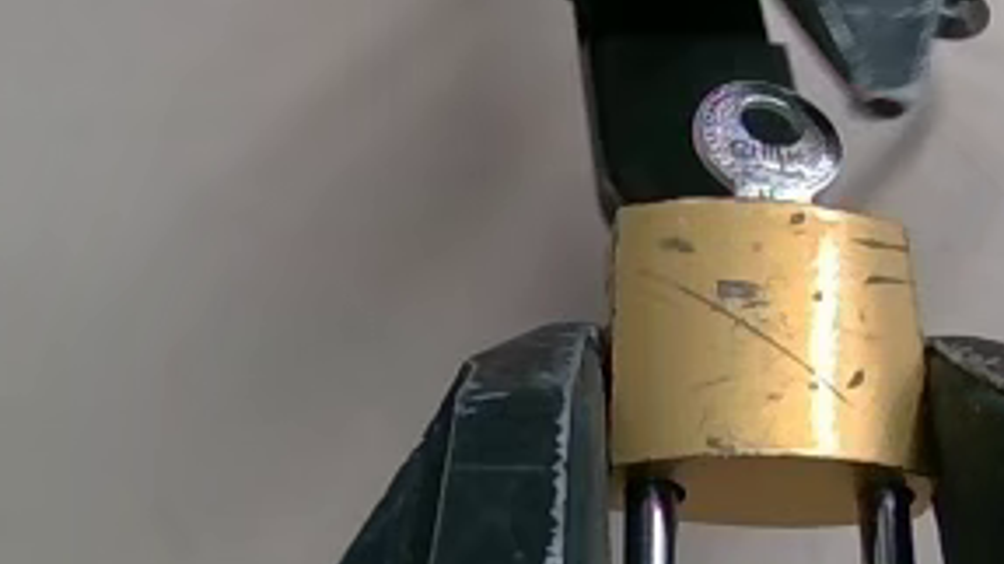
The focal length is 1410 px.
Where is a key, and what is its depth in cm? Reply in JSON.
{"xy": [757, 134], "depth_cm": 14.6}
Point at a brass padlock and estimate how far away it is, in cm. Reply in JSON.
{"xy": [764, 387], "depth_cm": 9.9}
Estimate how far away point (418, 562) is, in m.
0.071
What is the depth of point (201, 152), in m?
0.227
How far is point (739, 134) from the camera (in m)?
0.142
